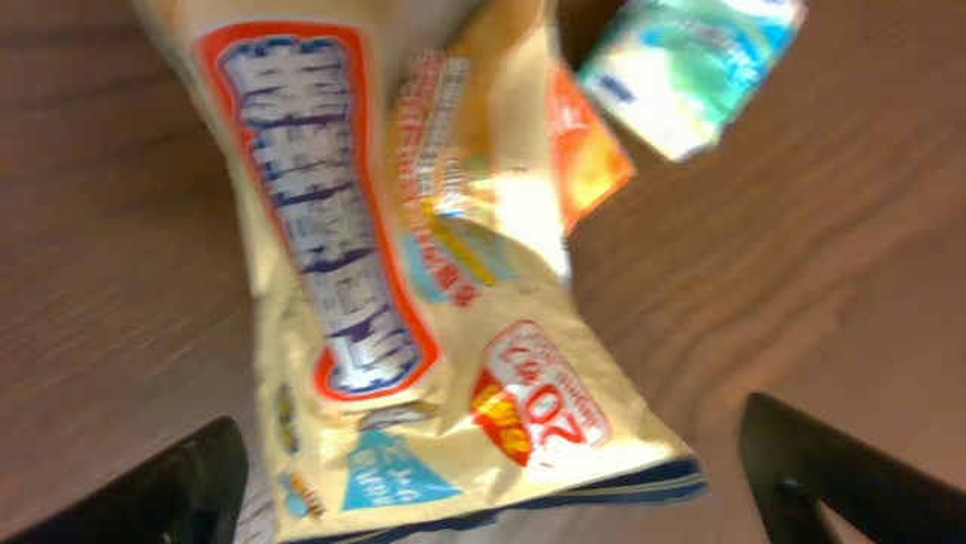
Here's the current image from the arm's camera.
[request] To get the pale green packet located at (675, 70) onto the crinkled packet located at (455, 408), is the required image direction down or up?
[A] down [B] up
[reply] A
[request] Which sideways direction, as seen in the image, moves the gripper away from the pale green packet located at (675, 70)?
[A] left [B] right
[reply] A
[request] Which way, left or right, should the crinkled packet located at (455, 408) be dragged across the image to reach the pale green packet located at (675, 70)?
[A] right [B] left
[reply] A
